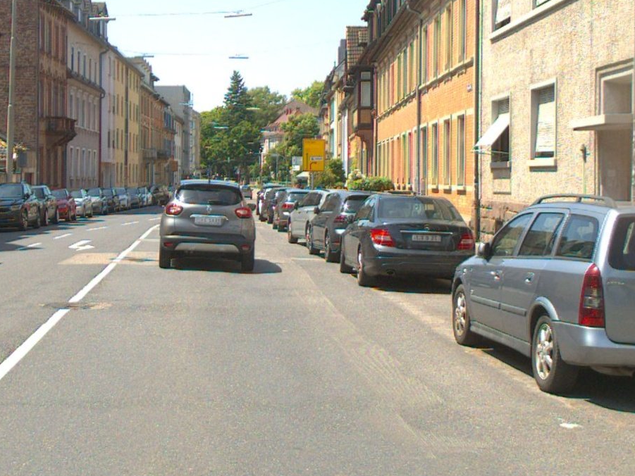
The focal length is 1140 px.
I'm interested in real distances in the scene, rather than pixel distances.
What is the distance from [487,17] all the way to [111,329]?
19026mm

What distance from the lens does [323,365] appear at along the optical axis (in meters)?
9.90

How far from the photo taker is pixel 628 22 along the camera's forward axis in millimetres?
18787

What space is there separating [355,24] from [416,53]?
32584 millimetres

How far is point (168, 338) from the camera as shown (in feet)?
37.0

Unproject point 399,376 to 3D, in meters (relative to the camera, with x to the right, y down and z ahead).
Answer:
(0.67, 1.08, 9.55)

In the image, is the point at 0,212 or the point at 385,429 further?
the point at 0,212

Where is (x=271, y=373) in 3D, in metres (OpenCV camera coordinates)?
(-0.38, 1.05, 9.30)

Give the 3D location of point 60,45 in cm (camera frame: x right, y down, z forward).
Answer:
(-1598, -1144, 6958)

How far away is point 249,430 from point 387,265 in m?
10.3

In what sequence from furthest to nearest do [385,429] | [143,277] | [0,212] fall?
[0,212]
[143,277]
[385,429]

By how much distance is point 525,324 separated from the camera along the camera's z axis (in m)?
9.62

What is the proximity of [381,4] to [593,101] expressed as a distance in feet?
119

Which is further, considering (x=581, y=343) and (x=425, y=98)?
(x=425, y=98)

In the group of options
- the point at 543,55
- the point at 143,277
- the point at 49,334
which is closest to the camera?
the point at 49,334

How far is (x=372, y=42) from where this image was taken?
60043mm

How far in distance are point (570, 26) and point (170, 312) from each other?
11.7 m

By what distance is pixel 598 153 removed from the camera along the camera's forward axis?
20385mm

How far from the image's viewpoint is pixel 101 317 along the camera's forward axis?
41.8 feet

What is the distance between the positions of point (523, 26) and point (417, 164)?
15129mm

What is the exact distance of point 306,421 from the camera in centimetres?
751

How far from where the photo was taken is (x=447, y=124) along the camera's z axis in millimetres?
35050

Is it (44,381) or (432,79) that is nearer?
(44,381)
